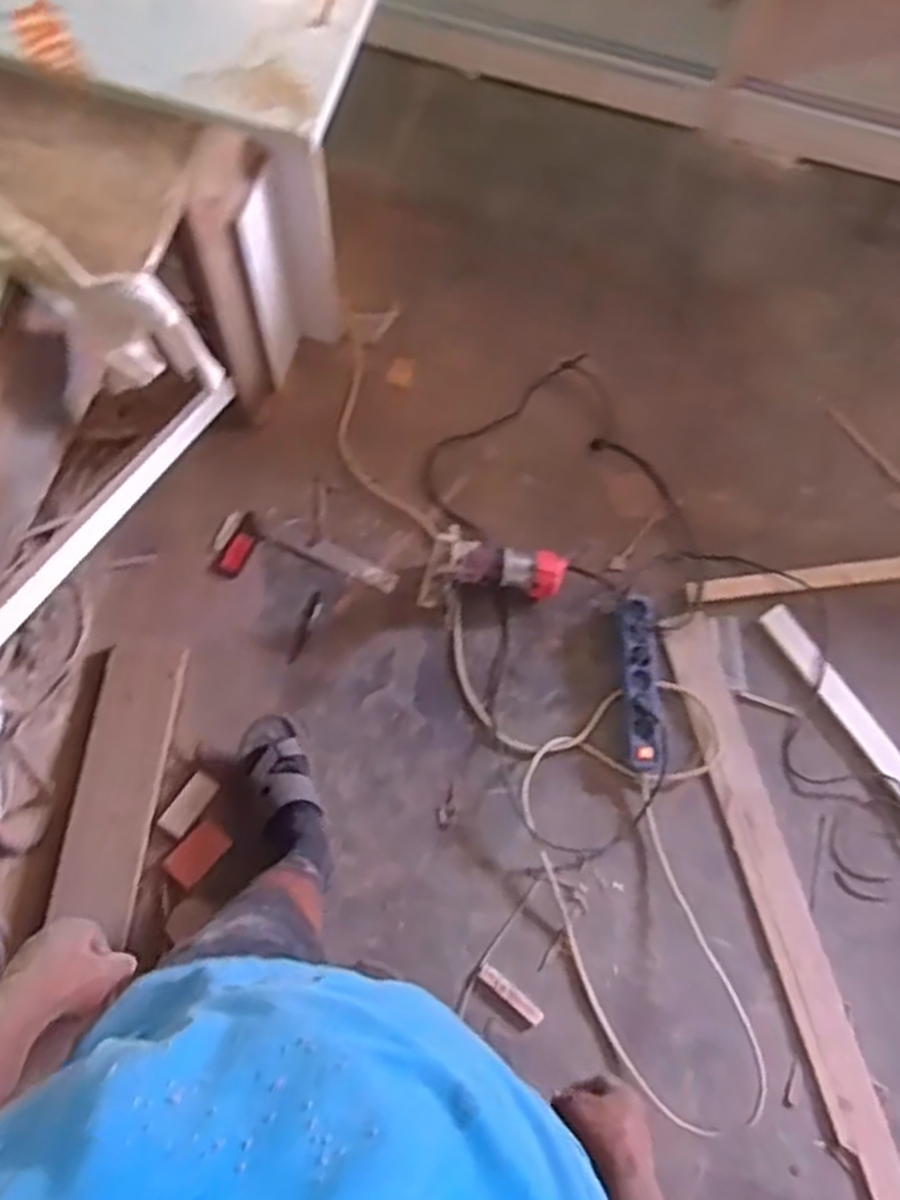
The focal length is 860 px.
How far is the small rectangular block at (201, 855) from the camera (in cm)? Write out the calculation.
Endpoints: (222, 826), (171, 881)
Actual span ~ 12.3 cm
Apparent span = sqrt((222 - 171)**2 + (881 - 826)**2) = 75 px
Distance from the camera = focal length * actual span / apparent span = 860 * 12.3 / 75 = 141.0 cm
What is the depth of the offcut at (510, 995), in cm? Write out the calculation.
Endpoints: (478, 969), (540, 1024)
Actual span ~ 13.2 cm
Apparent span = sqrt((540 - 478)**2 + (1024 - 969)**2) = 83 px
Distance from the camera = focal length * actual span / apparent span = 860 * 13.2 / 83 = 136.8 cm
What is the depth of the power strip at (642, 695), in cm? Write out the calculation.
Endpoints: (633, 593), (649, 774)
Actual span ~ 31.3 cm
Apparent span = sqrt((649 - 633)**2 + (774 - 593)**2) = 182 px
Distance from the camera = focal length * actual span / apparent span = 860 * 31.3 / 182 = 147.9 cm
